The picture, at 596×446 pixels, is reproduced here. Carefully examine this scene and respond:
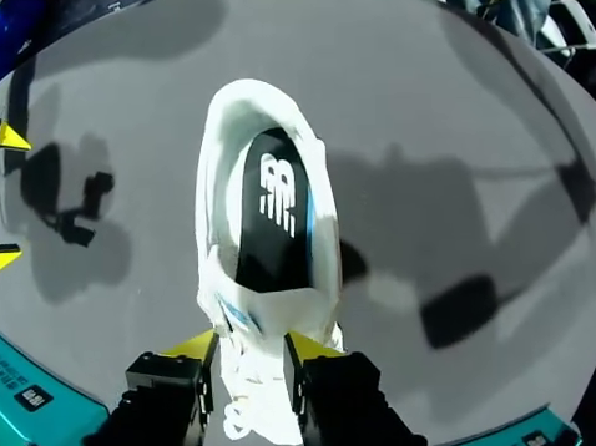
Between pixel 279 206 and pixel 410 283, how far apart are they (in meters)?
0.144

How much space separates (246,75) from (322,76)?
0.253 ft

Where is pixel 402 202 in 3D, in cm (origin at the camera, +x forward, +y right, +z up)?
(23.3, 9.8, 2.0)

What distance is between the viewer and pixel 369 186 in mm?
234

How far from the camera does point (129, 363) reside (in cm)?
23.4

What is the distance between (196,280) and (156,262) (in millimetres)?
48

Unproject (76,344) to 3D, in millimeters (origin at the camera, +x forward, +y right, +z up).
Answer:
(235, -296, -164)

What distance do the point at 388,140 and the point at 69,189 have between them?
0.374 m

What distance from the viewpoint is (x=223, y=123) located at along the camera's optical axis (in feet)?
0.461

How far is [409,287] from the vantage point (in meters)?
0.232

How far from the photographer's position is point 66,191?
0.239 meters

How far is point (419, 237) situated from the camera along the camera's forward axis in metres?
0.233

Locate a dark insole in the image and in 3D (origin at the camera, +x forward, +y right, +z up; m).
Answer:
[269,219], at (0.199, -0.021, 0.002)

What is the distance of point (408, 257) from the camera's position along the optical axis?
0.762 feet

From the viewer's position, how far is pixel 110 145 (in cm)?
23.9
